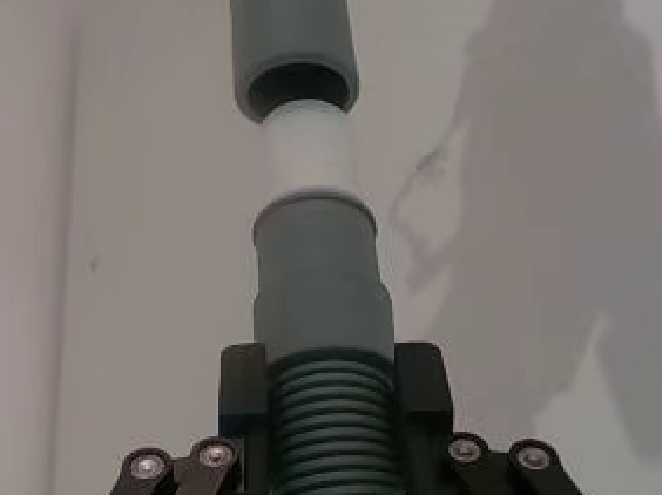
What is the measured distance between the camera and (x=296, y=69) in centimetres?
20.5

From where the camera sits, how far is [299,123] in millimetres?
198

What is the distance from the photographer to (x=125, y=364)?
0.501 meters

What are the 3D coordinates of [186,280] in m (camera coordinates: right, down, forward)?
(-0.079, 0.018, 0.501)

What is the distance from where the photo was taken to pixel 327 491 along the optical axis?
0.497 ft

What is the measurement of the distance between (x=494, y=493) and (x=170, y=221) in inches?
16.82

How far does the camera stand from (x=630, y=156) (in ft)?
1.180

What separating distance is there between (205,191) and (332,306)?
15.13 inches

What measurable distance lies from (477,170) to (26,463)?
12.96 inches

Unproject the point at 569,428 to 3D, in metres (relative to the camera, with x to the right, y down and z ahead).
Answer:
(0.079, 0.060, 0.308)

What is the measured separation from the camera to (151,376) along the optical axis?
0.479 metres

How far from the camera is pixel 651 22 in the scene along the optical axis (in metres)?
0.394

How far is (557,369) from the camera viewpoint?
325 mm

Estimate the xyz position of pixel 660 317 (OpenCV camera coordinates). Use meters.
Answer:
(0.110, 0.024, 0.313)

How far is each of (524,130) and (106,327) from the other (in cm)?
26.8

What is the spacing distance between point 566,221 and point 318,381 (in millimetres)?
223

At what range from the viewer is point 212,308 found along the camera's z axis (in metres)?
0.473
